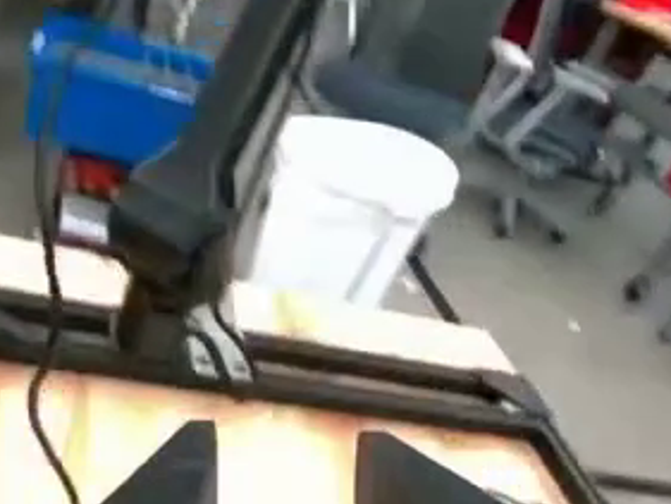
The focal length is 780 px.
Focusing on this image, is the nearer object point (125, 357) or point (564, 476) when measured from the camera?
point (125, 357)

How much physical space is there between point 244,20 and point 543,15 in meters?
3.270

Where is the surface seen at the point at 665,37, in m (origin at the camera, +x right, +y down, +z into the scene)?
(1.403, -0.919, 3.690)

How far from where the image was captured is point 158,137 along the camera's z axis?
1.979 m

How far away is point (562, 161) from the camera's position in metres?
3.649

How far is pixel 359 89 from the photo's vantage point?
9.163ft

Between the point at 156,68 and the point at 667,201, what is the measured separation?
137.20 inches

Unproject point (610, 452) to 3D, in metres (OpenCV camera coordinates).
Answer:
(0.796, 0.595, 2.360)

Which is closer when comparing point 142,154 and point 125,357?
point 125,357

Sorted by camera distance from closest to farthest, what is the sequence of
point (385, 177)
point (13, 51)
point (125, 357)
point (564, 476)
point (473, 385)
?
point (125, 357)
point (564, 476)
point (473, 385)
point (385, 177)
point (13, 51)

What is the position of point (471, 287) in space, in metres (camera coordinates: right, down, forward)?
(0.503, 0.143, 3.046)

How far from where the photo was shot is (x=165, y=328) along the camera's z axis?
57.3cm

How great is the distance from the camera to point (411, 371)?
72.2 centimetres

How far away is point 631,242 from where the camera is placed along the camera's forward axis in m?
4.206

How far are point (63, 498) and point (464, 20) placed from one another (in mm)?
2738

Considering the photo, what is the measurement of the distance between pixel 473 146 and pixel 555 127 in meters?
0.439

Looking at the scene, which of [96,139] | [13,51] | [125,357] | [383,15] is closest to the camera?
[125,357]

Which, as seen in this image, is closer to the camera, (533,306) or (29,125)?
(29,125)

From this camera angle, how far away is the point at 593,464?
2.270 m

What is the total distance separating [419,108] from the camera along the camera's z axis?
282.4 centimetres

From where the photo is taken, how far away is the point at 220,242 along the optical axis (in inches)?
21.27

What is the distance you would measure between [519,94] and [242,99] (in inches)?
128.97

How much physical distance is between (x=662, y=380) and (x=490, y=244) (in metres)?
0.902
